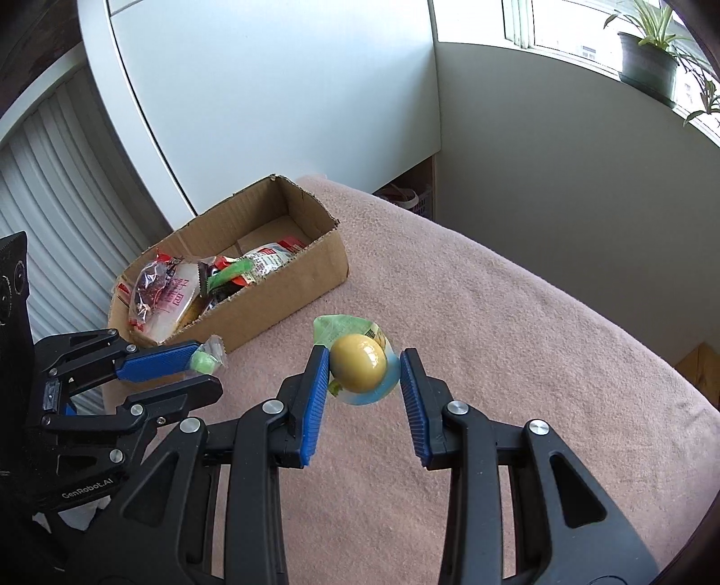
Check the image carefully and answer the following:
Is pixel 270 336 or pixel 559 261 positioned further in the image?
pixel 559 261

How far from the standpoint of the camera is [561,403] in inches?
6.11

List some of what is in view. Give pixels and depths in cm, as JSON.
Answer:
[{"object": "blanket", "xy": [518, 338], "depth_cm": 19.9}, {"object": "green foil lid", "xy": [332, 328], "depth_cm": 13.9}, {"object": "box", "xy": [288, 293], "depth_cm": 22.9}]

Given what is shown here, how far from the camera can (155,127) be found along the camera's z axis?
9.21 inches

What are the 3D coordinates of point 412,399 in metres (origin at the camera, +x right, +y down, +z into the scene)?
(0.018, 0.041, 0.092)

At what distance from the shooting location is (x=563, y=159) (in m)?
0.443

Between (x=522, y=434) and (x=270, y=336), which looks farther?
(x=270, y=336)

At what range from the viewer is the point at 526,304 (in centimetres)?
21.5

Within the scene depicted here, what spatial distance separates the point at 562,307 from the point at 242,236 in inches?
14.84

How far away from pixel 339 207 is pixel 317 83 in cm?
23.6

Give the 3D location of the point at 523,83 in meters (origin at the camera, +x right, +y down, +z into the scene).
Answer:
(0.342, -0.425, 0.394)

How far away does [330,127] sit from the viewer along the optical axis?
43.2 cm

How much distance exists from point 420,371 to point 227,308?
15.7 cm

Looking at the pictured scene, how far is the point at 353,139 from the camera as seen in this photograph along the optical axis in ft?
1.583

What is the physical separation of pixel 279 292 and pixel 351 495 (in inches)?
6.52

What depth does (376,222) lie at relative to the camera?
1.030 ft

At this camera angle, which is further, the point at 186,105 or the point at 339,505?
the point at 186,105

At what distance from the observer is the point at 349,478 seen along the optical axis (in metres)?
0.155
